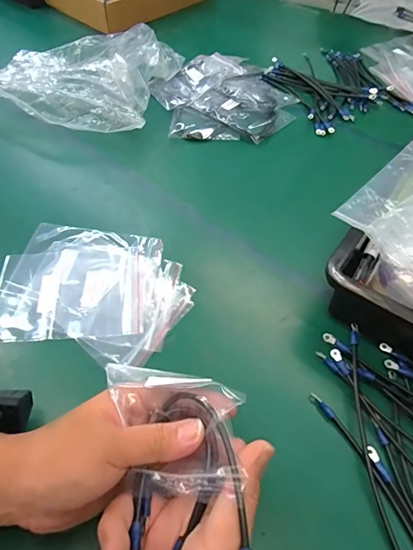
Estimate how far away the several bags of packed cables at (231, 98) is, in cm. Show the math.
Endpoints: (150, 92), (295, 101)
Actual size ≈ 27.3 cm
Size in pixels = √((295 - 150)² + (101 - 92)²) = 145 px
Focal length ≈ 400 px
Depth = focal length · actual size / size in pixels = 400 · 27.3 / 145 = 75.3 cm
